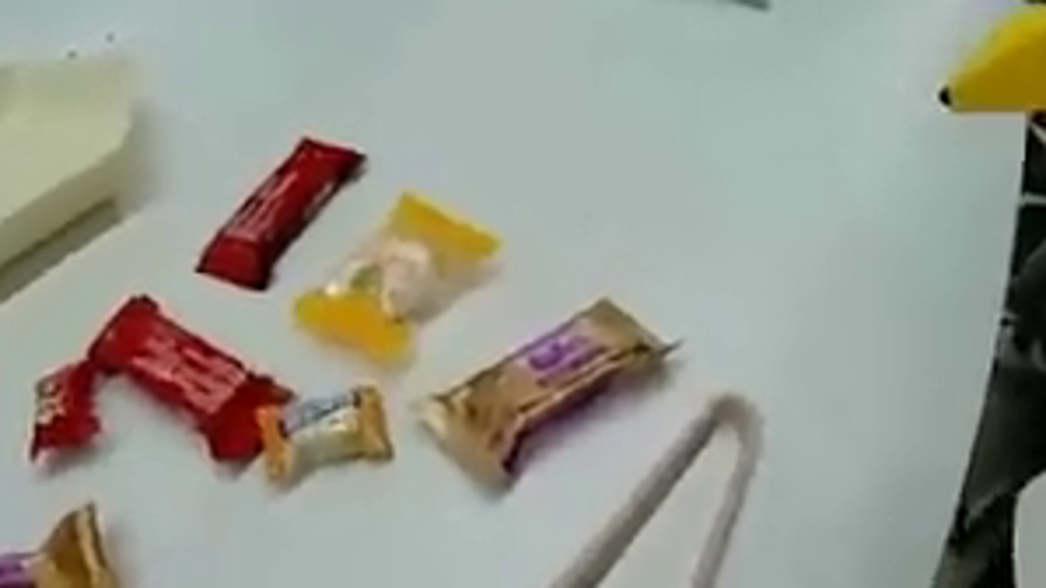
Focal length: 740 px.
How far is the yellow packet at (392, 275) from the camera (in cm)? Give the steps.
True size ≈ 3.7 cm
Endpoints: (360, 248), (434, 312)
Apparent size = √((434 − 360)² + (312 − 248)²) = 98 px
Depth = focal length × true size / apparent size = 740 × 3.7 / 98 = 27.9 cm
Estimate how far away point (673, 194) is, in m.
0.346
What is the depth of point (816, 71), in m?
0.460
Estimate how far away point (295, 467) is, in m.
0.223
